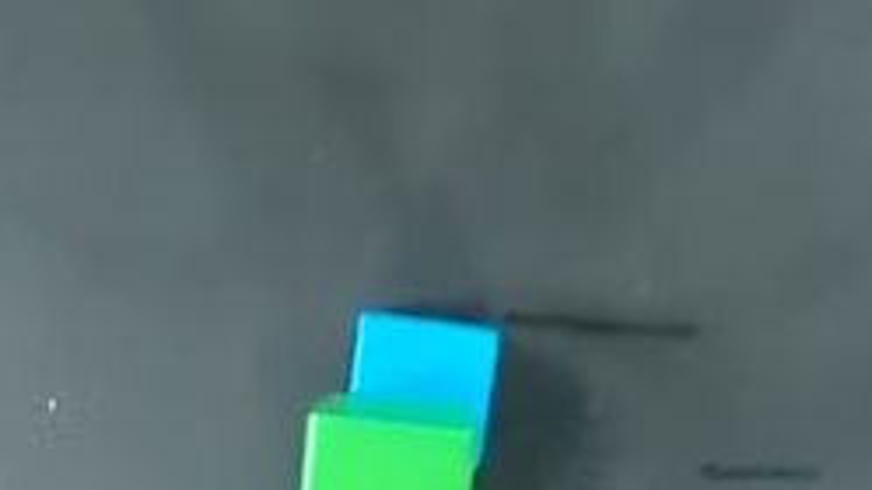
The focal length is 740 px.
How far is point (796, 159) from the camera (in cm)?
17.3
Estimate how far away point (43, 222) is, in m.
0.20
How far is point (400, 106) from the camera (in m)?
0.18
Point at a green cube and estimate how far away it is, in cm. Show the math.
Position in the image: (386, 460)
Edges: (305, 465), (471, 487)
Apparent span = sqrt((471 - 305)^2 + (487 - 465)^2) = 167 px
Physical span: about 2.9 cm
Depth = focal length * physical span / apparent span = 740 * 2.9 / 167 = 12.9 cm
